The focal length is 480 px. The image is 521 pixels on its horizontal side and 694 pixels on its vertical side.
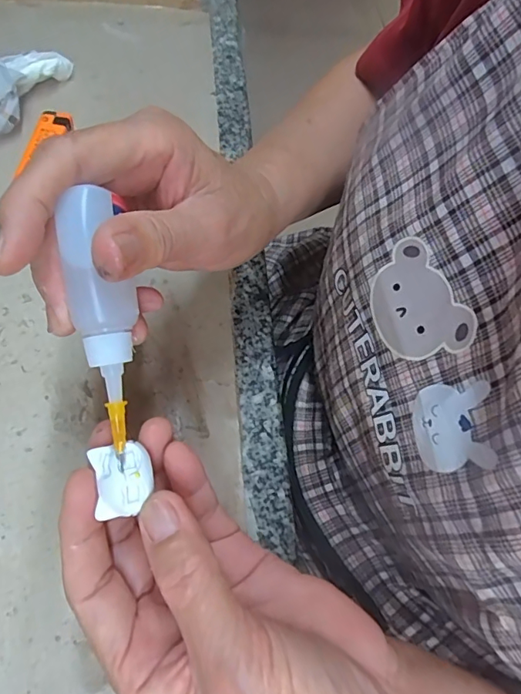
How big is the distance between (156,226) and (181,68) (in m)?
0.30

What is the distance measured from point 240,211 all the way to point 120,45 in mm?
299

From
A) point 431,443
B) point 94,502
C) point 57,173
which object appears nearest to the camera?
point 57,173

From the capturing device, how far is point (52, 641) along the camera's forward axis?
0.21m

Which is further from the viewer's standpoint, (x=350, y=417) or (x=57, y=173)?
(x=350, y=417)

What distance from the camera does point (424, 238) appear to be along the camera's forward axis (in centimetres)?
20.4

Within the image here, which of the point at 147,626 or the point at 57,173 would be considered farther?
the point at 147,626

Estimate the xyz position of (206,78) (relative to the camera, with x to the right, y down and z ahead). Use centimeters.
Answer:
(-4.6, -22.9, 38.7)

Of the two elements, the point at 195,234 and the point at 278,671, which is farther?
the point at 195,234

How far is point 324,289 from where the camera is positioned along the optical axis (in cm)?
27.2

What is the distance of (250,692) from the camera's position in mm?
149

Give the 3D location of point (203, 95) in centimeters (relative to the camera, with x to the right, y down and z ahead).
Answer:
(-4.7, -21.0, 37.8)

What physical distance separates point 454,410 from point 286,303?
21.9 centimetres

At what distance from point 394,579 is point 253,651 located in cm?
16.8

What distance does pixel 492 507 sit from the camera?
0.17m

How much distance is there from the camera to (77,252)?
153 millimetres

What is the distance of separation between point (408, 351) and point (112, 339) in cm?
12.1

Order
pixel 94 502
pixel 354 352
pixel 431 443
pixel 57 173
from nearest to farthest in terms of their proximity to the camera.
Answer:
pixel 57 173 < pixel 94 502 < pixel 431 443 < pixel 354 352

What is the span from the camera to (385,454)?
0.22 meters

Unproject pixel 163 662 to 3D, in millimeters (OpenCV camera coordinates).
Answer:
(-34, 105, 170)

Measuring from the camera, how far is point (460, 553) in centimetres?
18.7

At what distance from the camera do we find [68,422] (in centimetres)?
25.2

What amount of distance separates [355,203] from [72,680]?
24.7cm
